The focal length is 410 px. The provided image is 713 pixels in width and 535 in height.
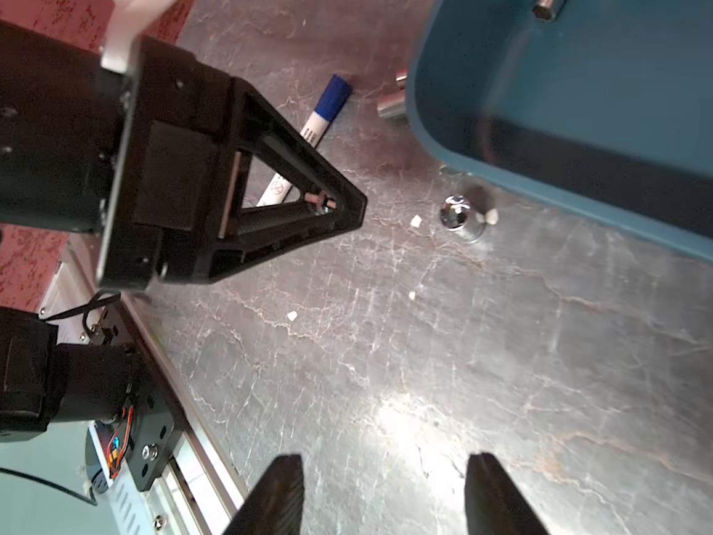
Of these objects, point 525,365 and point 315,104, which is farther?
point 315,104

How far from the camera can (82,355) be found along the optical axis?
1.267ft

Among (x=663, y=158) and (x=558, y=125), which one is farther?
(x=558, y=125)

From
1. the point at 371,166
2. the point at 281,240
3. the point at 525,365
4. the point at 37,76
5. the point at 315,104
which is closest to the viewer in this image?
the point at 37,76

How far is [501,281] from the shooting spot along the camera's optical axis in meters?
0.220

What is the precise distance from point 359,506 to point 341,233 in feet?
0.503

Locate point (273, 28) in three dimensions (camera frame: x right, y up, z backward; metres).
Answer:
(-0.083, 0.226, -0.411)

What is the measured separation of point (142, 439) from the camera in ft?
1.251

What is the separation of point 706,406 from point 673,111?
0.121 metres

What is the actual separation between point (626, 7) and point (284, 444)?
317 millimetres

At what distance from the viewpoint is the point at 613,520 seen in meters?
0.172

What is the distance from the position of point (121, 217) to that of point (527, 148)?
0.647 feet

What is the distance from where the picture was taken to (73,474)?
1.500ft

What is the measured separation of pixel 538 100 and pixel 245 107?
169 millimetres

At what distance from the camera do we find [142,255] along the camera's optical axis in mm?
122

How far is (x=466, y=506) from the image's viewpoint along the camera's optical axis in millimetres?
105

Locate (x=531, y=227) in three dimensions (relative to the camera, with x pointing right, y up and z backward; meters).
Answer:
(0.093, 0.020, -0.215)

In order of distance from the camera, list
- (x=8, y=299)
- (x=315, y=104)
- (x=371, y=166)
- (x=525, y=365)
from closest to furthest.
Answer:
(x=525, y=365)
(x=371, y=166)
(x=315, y=104)
(x=8, y=299)

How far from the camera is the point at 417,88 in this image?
0.199 meters

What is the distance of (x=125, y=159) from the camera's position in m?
0.113

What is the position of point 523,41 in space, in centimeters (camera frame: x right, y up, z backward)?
(9.9, 12.5, -23.5)

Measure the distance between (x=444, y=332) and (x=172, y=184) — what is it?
0.534 feet

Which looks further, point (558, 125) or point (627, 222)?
point (558, 125)
